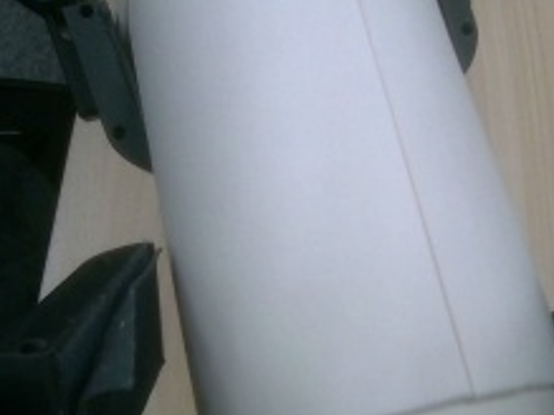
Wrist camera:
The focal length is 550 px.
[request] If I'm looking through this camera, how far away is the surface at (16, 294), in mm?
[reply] 314 millimeters
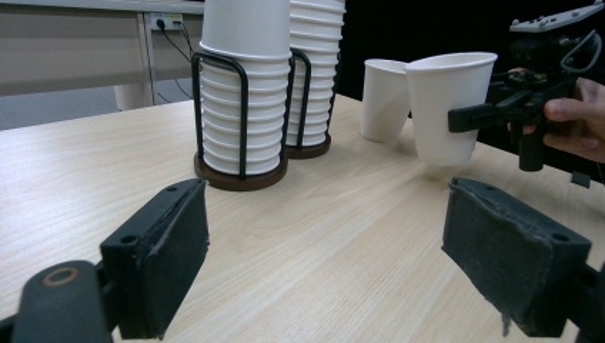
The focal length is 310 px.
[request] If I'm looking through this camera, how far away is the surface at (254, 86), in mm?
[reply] 260 millimeters
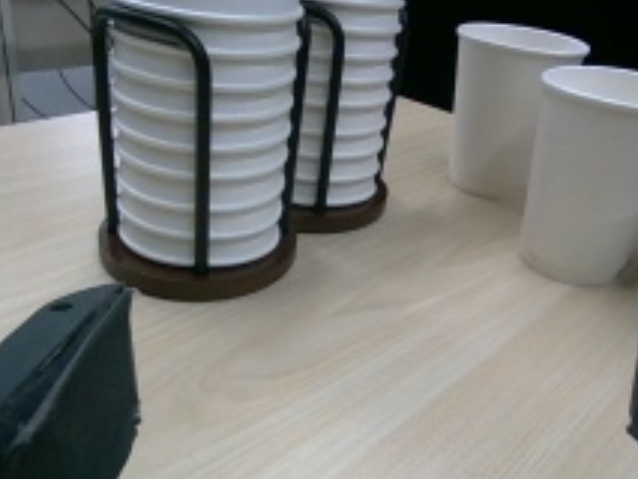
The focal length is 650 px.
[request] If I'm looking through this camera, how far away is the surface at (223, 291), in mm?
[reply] 304 millimeters
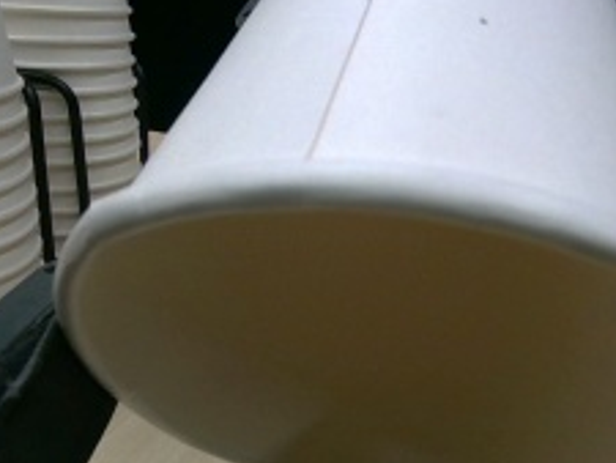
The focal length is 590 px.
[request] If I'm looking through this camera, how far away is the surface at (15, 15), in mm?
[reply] 279 millimeters
